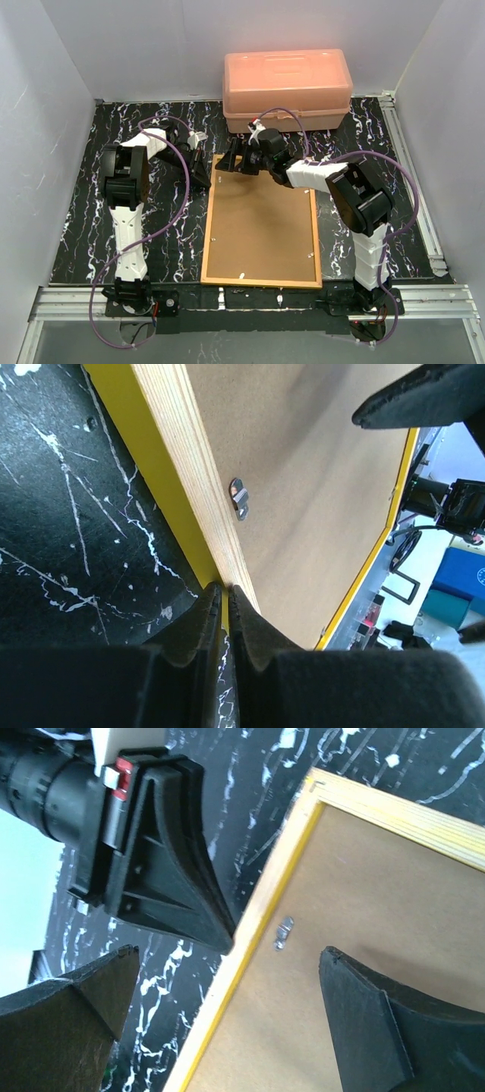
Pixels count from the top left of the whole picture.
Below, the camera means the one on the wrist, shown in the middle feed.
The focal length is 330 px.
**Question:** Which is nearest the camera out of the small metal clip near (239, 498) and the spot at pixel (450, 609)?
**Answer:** small metal clip near (239, 498)

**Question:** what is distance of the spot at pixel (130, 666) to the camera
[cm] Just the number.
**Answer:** 3.2

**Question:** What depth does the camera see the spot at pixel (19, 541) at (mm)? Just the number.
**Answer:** 82

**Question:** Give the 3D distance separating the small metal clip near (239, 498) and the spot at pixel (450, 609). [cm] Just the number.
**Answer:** 292.5

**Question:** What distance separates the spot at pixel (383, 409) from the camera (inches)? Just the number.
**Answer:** 5.0

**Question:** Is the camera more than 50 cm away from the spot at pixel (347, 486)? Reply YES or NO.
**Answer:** NO.

